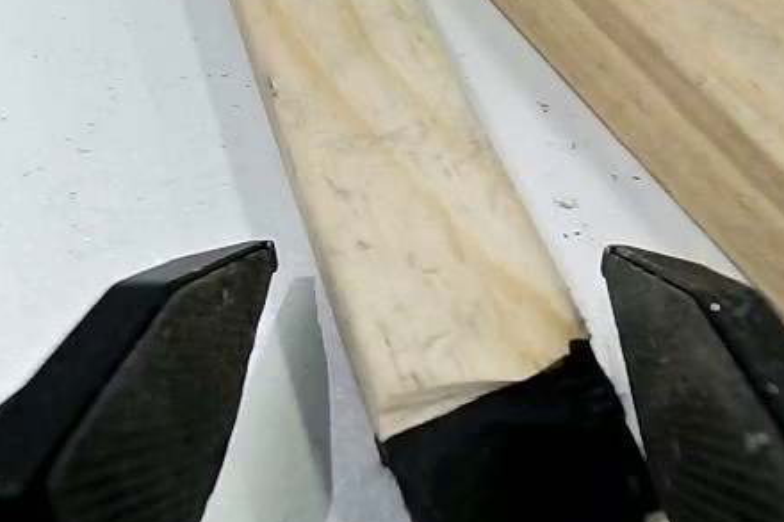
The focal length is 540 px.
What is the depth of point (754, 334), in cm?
6.2
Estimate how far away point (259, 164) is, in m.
0.122
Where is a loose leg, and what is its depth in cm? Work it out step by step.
Location: (364, 134)
Endpoints: (302, 213), (490, 146)
Size in pixels = sqrt((490 - 302)^2 + (213 - 146)^2) = 200 px
Actual size ≈ 3.8 cm
Distance from the camera = focal length * actual size / size in pixels = 540 * 3.8 / 200 = 10.3 cm
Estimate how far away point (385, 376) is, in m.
0.083
